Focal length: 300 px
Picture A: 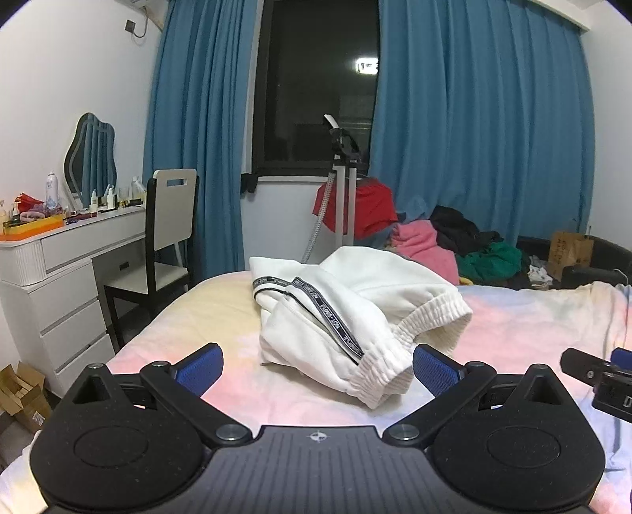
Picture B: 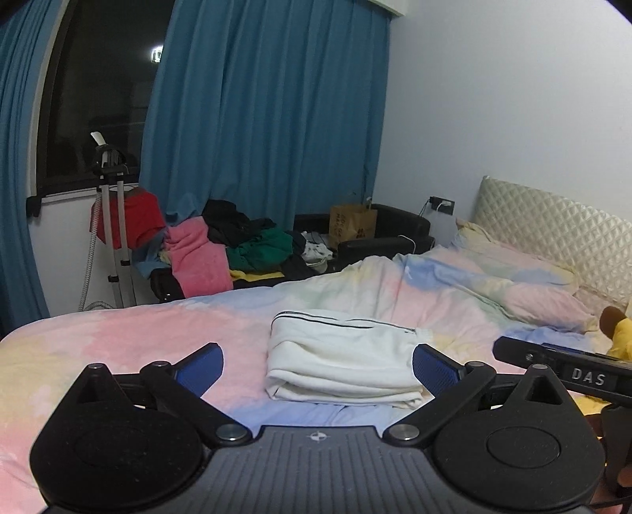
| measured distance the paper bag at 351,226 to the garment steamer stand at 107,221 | 4 ft. |
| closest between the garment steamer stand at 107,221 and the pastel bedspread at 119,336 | The pastel bedspread. |
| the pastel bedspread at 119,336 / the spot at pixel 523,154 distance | 6 ft. |
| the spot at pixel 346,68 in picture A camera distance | 5 ft. |
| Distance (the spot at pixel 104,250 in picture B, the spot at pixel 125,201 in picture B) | 2 ft. |
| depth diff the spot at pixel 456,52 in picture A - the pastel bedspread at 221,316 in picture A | 2 ft. |
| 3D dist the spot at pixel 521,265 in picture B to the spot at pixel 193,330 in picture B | 4 ft. |
